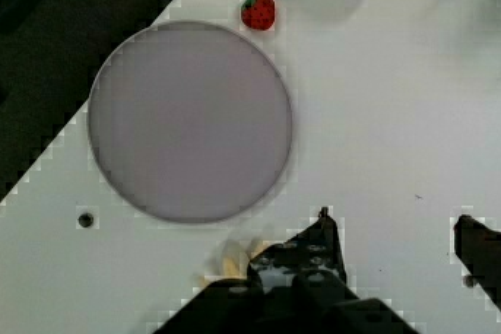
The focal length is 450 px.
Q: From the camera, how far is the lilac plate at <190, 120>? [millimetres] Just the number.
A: 519
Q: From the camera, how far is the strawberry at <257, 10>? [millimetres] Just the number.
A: 529
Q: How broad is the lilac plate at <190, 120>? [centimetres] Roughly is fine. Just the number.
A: 23
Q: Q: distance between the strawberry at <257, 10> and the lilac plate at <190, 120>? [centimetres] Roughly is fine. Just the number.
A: 15
